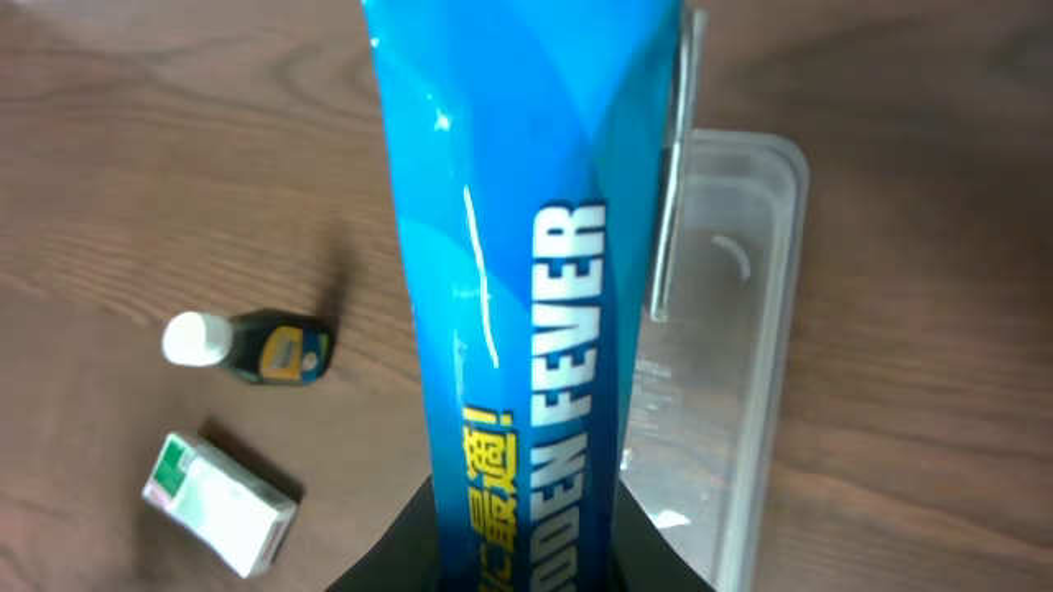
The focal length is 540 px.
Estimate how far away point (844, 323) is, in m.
0.289
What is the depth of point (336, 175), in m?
0.434
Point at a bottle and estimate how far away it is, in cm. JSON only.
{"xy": [269, 344], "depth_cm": 34.4}
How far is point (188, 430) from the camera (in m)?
0.442
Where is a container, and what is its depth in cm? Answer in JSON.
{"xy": [711, 354], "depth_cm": 30.8}
